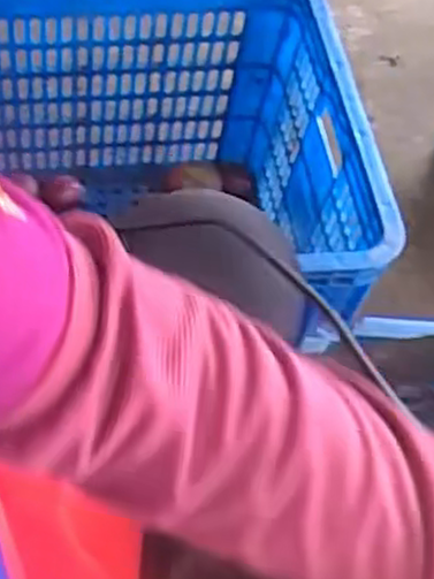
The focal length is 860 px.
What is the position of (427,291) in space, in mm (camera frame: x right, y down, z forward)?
(335, 2, 1438)

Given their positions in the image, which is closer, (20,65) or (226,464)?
(226,464)

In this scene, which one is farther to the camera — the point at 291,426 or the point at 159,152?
the point at 159,152

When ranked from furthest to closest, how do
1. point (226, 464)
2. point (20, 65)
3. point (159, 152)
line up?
1. point (159, 152)
2. point (20, 65)
3. point (226, 464)

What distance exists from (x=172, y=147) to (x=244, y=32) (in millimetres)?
183

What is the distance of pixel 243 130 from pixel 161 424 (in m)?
0.78

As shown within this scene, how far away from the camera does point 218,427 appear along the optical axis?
1.090ft

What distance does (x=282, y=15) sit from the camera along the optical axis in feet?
2.91

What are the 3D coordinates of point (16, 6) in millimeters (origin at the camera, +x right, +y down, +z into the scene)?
(-197, -280, 822)

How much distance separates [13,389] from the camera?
284 millimetres

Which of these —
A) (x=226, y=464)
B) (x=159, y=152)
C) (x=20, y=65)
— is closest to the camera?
(x=226, y=464)

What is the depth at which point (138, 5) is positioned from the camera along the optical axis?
87.1 centimetres

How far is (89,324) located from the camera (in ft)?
0.95

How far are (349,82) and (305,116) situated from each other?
10.6 cm

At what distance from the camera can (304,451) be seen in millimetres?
342

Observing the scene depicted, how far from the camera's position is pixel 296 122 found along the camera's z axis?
934 mm

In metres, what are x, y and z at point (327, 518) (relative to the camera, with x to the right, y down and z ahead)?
(0.042, 0.089, 0.348)

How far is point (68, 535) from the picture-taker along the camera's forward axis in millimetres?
517

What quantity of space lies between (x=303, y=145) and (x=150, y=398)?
65.5 centimetres

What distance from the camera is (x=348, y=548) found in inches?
13.79

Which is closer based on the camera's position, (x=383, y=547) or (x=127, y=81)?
(x=383, y=547)

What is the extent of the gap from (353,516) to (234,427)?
0.193 ft

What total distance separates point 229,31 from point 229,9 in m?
0.03
